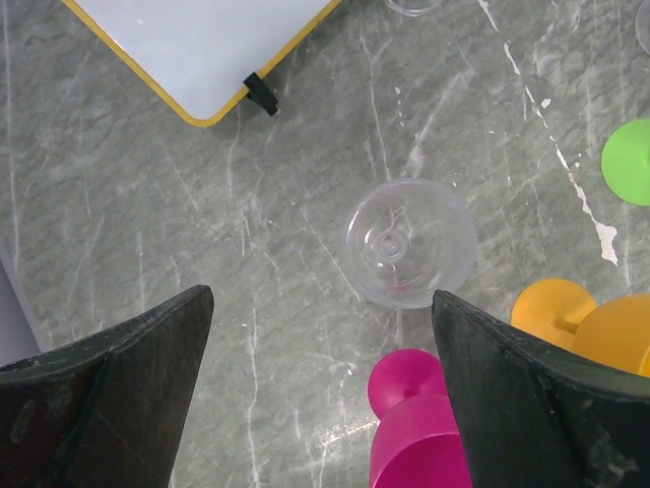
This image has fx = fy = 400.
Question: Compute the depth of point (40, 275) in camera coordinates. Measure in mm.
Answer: Maybe 379 mm.

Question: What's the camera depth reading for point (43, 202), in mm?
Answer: It's 380 mm away.

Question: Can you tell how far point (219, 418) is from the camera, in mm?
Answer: The camera is 365 mm from point (219, 418).

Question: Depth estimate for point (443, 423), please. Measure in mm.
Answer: About 195 mm.

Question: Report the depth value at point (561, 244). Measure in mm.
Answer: I'd estimate 341 mm.

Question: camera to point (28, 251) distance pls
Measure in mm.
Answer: Maybe 380 mm.

